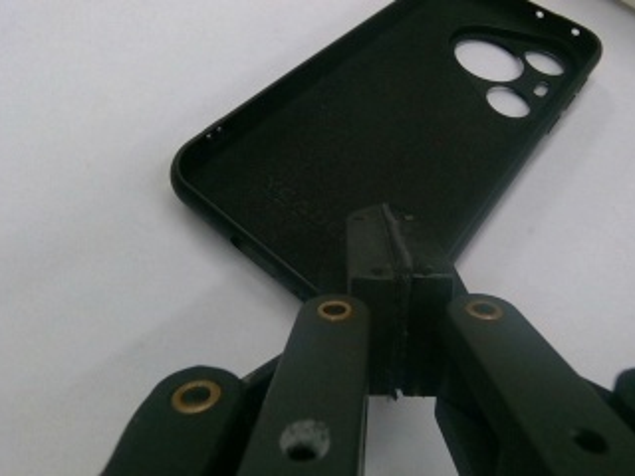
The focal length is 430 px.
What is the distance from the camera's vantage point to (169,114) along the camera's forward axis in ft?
0.47

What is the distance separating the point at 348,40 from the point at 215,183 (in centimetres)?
8.0

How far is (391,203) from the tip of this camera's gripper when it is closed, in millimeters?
24

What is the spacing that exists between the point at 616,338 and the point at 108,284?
13.9 cm

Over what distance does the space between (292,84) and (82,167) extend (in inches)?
2.83

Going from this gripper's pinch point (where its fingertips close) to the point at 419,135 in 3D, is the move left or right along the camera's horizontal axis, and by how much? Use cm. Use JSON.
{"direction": "right", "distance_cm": 2.1}

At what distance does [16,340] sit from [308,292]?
6.9 cm

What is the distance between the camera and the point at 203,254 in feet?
0.39

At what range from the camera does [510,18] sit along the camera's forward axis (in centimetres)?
18.8

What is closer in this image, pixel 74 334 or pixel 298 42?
pixel 74 334

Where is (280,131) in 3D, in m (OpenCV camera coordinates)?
(-0.012, -0.035, 0.143)

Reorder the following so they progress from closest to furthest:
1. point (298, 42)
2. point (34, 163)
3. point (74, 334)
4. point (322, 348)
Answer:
1. point (322, 348)
2. point (74, 334)
3. point (34, 163)
4. point (298, 42)

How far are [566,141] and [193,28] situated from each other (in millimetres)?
149

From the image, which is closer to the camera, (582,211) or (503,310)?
(503,310)

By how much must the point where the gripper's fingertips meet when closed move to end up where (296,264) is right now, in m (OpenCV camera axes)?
(-0.020, 0.005, 0.003)

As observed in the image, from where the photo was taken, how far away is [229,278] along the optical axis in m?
0.12

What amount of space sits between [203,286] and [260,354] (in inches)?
0.94

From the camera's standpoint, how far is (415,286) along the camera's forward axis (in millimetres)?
75

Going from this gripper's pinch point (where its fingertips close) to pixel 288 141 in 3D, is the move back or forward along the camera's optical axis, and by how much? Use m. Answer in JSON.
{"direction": "forward", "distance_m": 0.030}

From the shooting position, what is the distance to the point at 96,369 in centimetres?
10.2

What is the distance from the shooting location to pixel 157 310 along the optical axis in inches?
4.34

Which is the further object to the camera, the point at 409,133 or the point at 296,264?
the point at 409,133

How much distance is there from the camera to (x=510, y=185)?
142 mm

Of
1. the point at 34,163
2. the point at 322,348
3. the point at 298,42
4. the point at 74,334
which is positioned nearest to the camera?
the point at 322,348

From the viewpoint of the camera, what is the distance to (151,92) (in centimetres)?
14.9

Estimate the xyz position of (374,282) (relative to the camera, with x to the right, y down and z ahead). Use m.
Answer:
(0.010, 0.008, 0.076)

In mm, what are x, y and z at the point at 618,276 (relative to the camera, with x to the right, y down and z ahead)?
(93, 12, 128)
